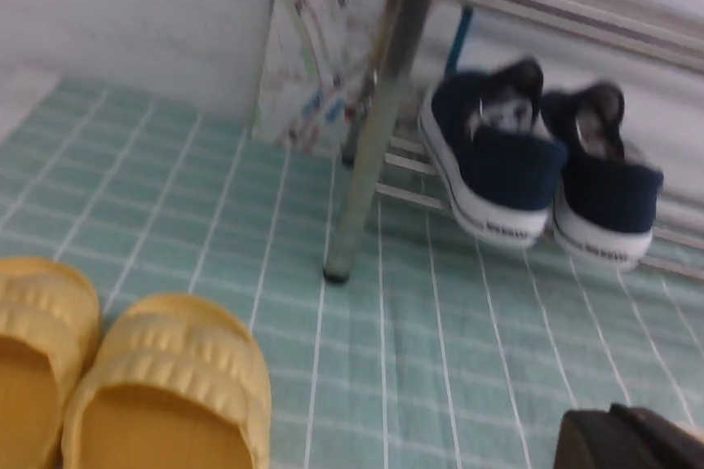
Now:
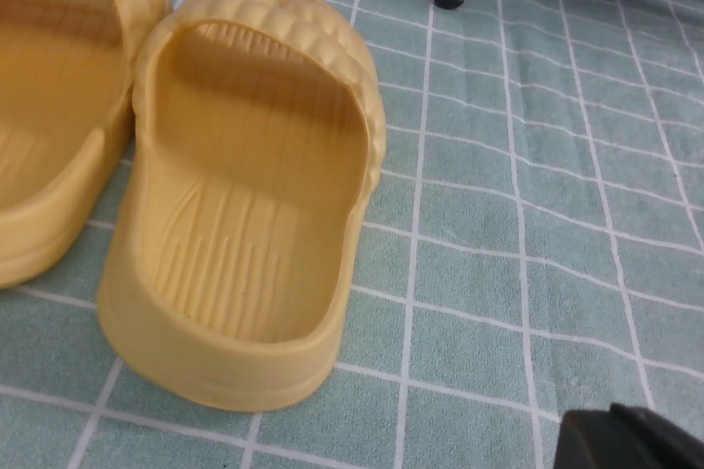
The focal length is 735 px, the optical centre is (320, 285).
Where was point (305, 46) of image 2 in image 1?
[201, 396]
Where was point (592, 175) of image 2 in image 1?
[452, 451]
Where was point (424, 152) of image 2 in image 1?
[311, 442]
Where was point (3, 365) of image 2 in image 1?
out of view
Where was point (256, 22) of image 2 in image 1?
[162, 380]
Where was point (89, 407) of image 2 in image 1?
out of view
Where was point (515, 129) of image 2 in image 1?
[388, 409]
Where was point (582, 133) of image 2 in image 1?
[445, 406]
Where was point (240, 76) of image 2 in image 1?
[155, 391]
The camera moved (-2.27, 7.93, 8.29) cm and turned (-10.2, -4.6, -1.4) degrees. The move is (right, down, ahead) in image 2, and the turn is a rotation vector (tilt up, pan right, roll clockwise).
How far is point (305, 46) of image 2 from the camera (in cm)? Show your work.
In image 1: (201, 396)
Lens distortion: small
With the camera's turn undone = (201, 396) rotated by (10.2, 4.6, 1.4) degrees = (261, 262)
Shift in y = 262 - 46 = 216 px
Pixels from centre = 262 - 285 = -23 px
Depth = (focal length × move down - pixels from centre × move ahead) / shift = (735 × 7.93 - (-23) × 8.29) / 216 = (5828.55 - (-190.67)) / 216 = 6019.22 / 216 = 27.9 cm
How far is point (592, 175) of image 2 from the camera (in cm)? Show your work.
In image 1: (452, 451)
Lens distortion: small
With the camera's turn undone = (452, 451) rotated by (10.2, 4.6, 1.4) degrees = (508, 323)
Shift in y = 323 - 175 = 148 px
Pixels from centre = 323 - 285 = 38 px
Depth = (focal length × move down - pixels from centre × move ahead) / shift = (735 × 7.93 - 38 × 8.29) / 148 = (5828.55 - 315.02) / 148 = 5513.53 / 148 = 37.3 cm
